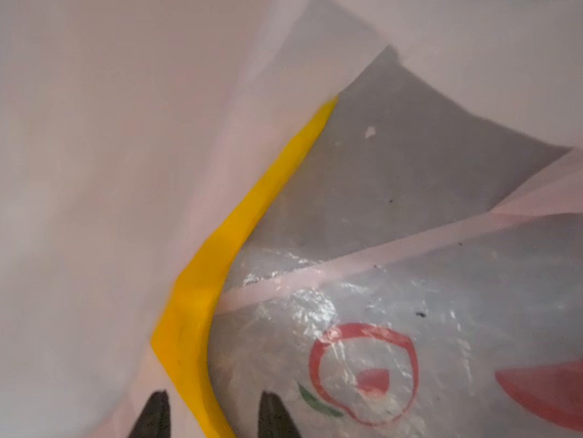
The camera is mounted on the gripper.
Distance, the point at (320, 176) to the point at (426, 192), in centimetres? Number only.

5.1

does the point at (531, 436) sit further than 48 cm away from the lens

nope

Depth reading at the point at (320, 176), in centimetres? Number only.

19.6

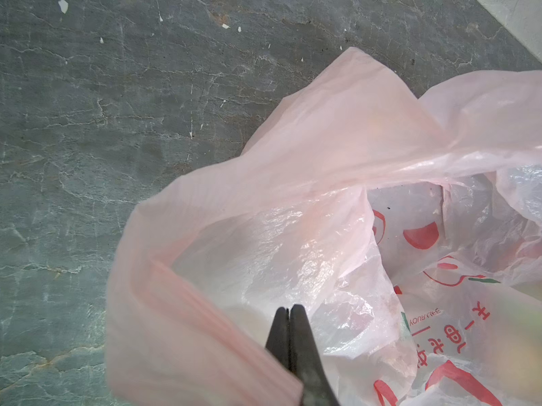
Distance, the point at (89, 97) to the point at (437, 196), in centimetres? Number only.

41.3

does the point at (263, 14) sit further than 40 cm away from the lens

nope

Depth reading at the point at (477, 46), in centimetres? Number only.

33.9

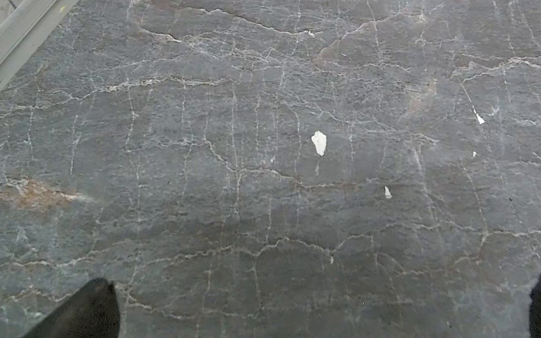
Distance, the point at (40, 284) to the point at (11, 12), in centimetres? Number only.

20.6

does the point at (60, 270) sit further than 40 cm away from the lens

nope

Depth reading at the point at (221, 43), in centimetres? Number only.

20.7

